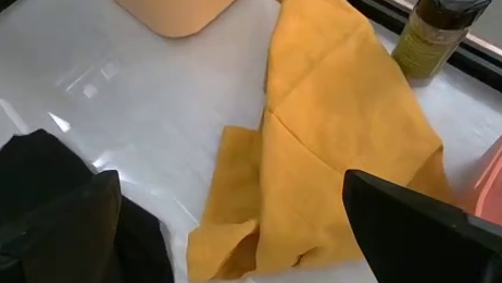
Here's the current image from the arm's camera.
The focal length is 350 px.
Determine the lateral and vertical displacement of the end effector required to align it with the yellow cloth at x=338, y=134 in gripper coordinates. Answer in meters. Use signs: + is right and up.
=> 0.103, -0.054
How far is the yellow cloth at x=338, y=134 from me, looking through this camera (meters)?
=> 0.292
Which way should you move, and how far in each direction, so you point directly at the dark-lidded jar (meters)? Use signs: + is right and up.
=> 0.170, 0.037
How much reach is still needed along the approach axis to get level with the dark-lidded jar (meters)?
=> 0.175
